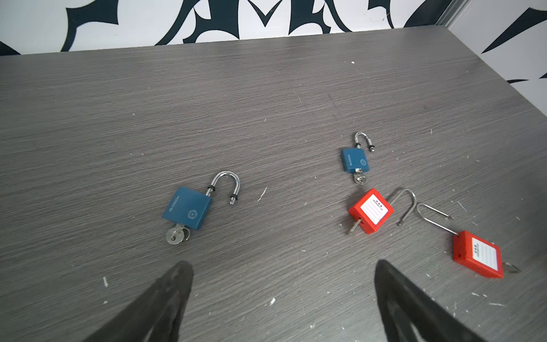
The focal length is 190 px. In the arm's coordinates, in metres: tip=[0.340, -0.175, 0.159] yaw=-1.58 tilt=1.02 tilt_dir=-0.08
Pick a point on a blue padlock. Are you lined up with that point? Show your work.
Blue padlock: pixel (188, 211)
Where the gripper would land if it went straight down: (263, 282)
Error right in the image ≈ -0.094 m
Error up in the image ≈ 0.069 m
Image right, in the arm's axes = (cos(yaw), sin(yaw)) = (cos(-1.58), sin(-1.58)) = (-0.009, -1.000)
Image up, in the arm's axes = (-sin(yaw), cos(yaw)) = (1.000, -0.009)
Move = error right × image right + error up × image up = -0.094 × (-0.009, -1.000) + 0.069 × (1.000, -0.009) = (0.070, 0.093) m
Target = tip + move = (0.340, -0.175) + (0.070, 0.093) = (0.410, -0.082) m
Distance to move = √(0.070² + 0.093²) = 0.116 m
Lined up (within 0.02 m)? 0.116 ≥ 0.02, so no
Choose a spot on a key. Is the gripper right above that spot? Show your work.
Key: pixel (177, 236)
Where the gripper would land if it went straight down: (263, 282)
Error right in the image ≈ -0.103 m
Error up in the image ≈ 0.044 m
Image right, in the arm's axes = (cos(yaw), sin(yaw)) = (cos(-1.58), sin(-1.58)) = (-0.009, -1.000)
Image up, in the arm's axes = (-sin(yaw), cos(yaw)) = (1.000, -0.009)
Move = error right × image right + error up × image up = -0.103 × (-0.009, -1.000) + 0.044 × (1.000, -0.009) = (0.045, 0.103) m
Target = tip + move = (0.340, -0.175) + (0.045, 0.103) = (0.385, -0.072) m
Distance to move = √(0.045² + 0.103²) = 0.112 m
Lined up (within 0.02 m)? 0.112 ≥ 0.02, so no
